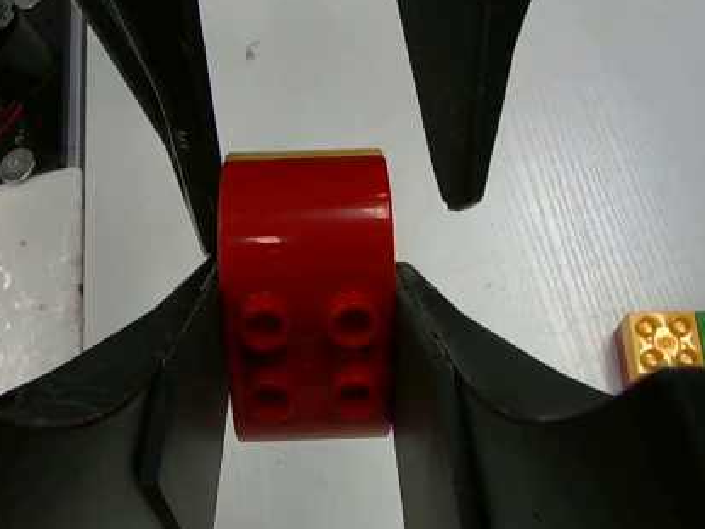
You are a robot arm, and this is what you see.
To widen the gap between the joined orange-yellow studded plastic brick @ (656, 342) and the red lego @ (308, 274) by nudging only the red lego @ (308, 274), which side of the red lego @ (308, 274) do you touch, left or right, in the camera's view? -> right
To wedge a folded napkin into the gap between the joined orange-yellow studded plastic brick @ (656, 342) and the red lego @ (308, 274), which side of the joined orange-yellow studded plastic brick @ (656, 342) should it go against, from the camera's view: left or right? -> left
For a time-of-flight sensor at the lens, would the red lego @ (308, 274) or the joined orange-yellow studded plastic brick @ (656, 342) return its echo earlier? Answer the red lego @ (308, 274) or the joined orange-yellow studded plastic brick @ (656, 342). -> the red lego
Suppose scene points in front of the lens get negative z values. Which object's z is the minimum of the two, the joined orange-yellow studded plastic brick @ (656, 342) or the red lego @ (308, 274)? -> the joined orange-yellow studded plastic brick
